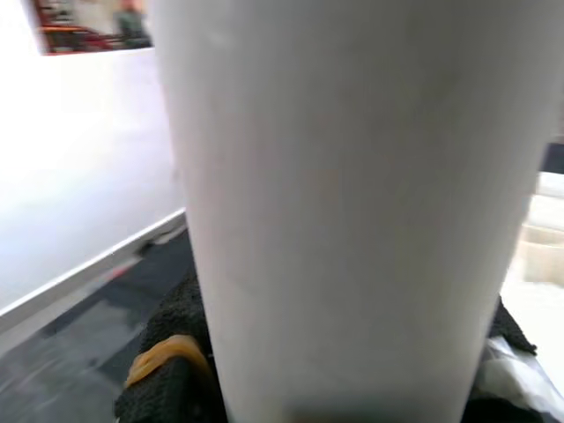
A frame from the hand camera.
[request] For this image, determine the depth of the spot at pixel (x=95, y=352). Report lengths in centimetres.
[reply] 25.3 centimeters
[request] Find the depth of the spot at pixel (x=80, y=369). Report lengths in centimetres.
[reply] 24.1 centimeters
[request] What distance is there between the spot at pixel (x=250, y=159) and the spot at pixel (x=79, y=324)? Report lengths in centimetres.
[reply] 30.2 centimeters
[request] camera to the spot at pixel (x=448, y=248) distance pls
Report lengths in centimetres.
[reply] 4.4 centimeters
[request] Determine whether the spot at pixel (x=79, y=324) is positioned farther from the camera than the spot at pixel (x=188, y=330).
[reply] Yep
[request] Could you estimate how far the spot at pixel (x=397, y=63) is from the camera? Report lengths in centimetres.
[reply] 3.5 centimeters
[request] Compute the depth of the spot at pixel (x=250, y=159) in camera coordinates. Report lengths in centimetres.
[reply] 4.2 centimeters
